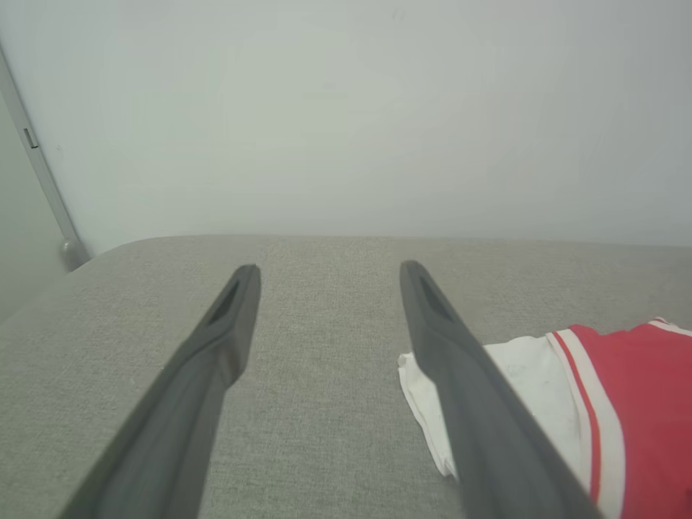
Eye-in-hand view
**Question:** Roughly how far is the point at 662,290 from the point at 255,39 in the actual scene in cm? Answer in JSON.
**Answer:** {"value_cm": 60.3}

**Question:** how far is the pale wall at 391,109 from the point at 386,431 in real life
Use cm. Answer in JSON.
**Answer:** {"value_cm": 47.9}

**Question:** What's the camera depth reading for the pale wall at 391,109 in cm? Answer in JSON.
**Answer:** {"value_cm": 54.7}

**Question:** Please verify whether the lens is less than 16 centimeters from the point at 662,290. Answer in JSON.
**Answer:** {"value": false}

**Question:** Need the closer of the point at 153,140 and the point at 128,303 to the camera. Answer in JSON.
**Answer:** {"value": "point at 128,303"}

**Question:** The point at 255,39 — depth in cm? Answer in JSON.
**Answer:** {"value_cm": 51.6}

